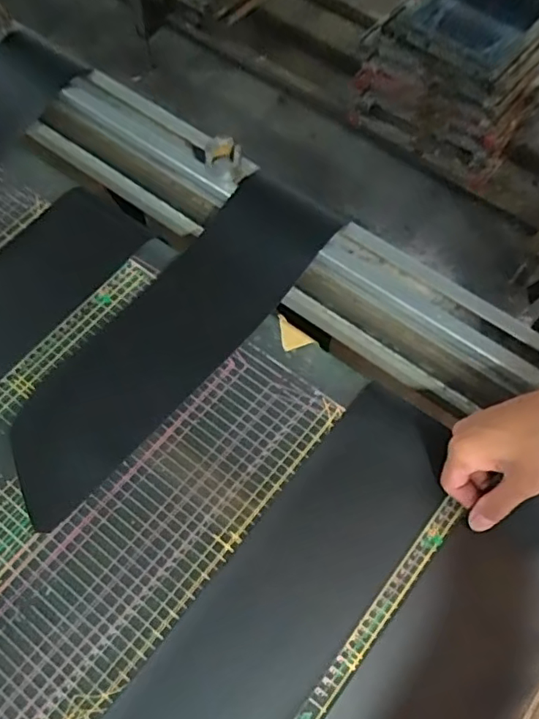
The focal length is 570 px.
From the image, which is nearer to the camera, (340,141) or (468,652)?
(468,652)

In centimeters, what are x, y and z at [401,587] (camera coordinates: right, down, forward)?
(10.8, 18.9, 45.2)

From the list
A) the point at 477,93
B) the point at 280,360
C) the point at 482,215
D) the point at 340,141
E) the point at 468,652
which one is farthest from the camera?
the point at 340,141

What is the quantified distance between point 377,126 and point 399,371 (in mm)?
1223

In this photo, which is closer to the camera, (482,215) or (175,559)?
(175,559)

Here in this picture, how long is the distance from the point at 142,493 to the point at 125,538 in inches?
1.65

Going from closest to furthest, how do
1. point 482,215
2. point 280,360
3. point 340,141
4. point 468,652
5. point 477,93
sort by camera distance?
point 468,652, point 280,360, point 477,93, point 482,215, point 340,141

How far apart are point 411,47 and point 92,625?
158.8cm

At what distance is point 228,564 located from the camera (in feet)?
1.49

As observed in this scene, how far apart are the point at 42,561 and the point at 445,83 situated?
4.899ft

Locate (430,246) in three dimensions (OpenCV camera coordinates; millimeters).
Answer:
(447, -303, 1693)

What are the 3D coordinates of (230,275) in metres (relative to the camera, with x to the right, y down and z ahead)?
(-0.043, -0.084, 0.616)

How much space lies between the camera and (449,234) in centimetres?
170.0

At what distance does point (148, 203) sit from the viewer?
65.0 cm

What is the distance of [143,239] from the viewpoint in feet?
2.07

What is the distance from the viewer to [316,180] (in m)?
1.80

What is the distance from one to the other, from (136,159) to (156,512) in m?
0.40

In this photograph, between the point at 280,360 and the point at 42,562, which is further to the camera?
the point at 280,360

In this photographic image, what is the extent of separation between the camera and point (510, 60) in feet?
5.05

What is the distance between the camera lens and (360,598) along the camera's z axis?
0.45 m

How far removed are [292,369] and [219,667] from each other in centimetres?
27.3

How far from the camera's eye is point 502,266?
5.280 ft

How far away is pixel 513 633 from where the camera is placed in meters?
0.43
